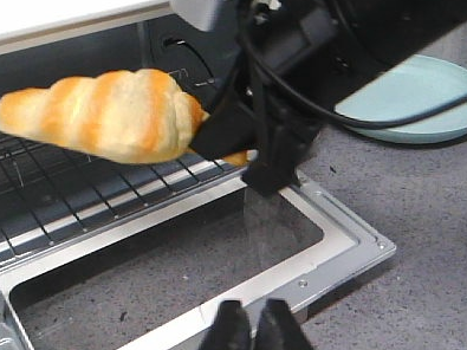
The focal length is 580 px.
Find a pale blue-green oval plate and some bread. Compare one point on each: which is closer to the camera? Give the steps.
Pale blue-green oval plate: pixel (422, 82), depth: about 72.0 cm
Bread: pixel (130, 117), depth: about 35.3 cm
Depths: 35.3 < 72.0
Answer: bread
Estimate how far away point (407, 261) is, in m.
0.476
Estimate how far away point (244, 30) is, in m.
0.295
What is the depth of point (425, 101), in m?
0.689
